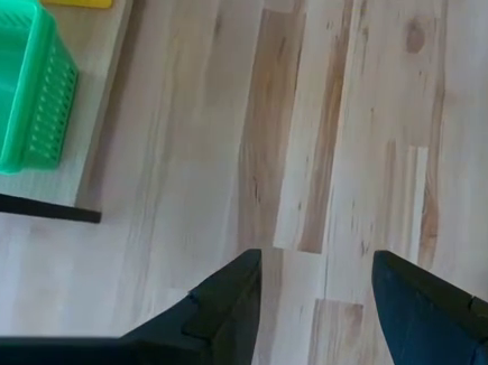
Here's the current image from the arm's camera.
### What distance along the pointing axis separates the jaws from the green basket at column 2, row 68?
21.7 centimeters.

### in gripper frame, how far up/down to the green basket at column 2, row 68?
6.0 centimeters up.

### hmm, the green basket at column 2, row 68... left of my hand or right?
Left.

